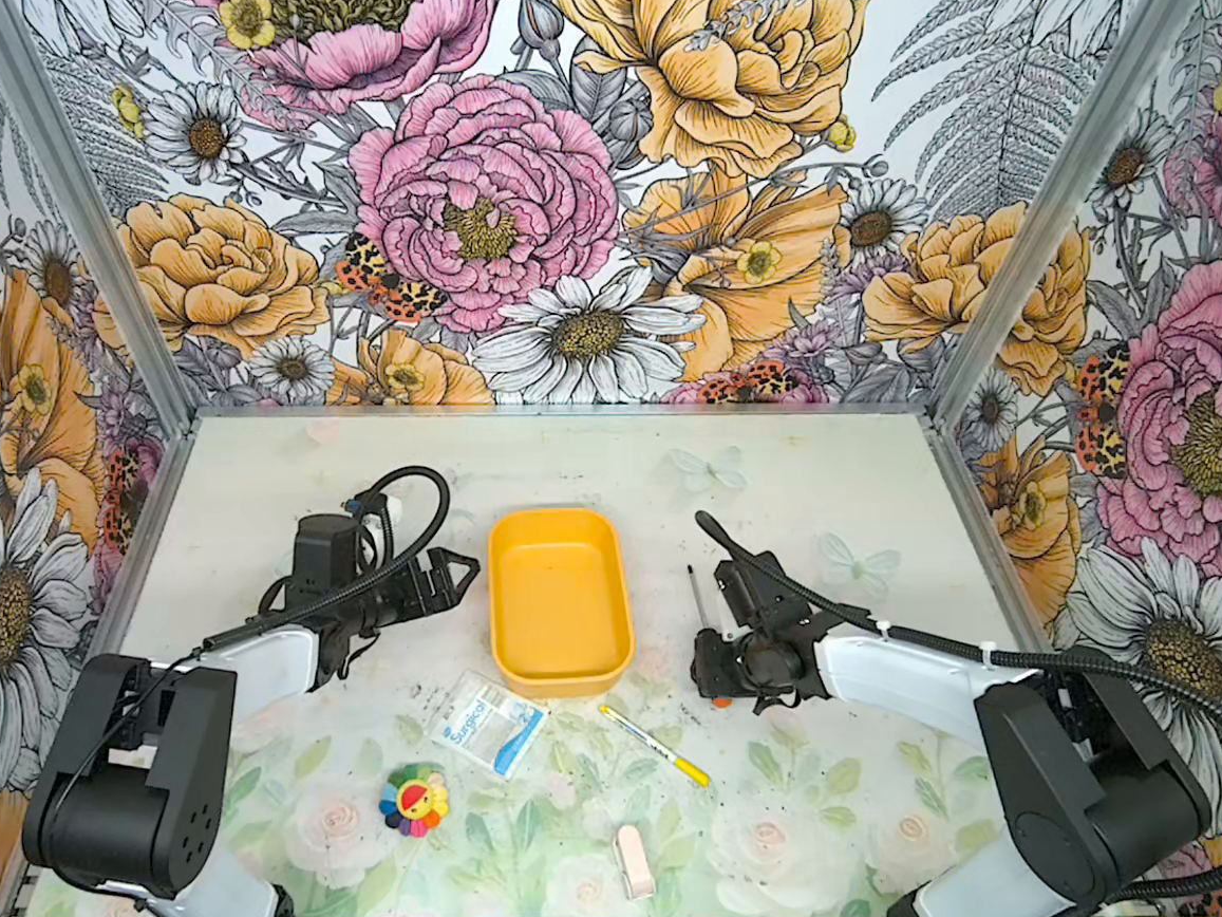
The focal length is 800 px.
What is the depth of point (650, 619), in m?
1.010
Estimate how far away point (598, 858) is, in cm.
82.5
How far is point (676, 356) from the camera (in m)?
1.205
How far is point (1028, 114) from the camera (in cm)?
93.2
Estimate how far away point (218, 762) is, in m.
0.498
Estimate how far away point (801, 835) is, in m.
0.842
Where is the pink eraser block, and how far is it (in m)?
(639, 875), 0.791 m
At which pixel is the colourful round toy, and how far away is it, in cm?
(415, 799), 84.9 cm
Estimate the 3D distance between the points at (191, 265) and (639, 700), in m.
0.814
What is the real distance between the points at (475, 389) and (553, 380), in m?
0.123
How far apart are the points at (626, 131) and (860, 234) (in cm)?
34.3
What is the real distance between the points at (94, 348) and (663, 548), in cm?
79.6
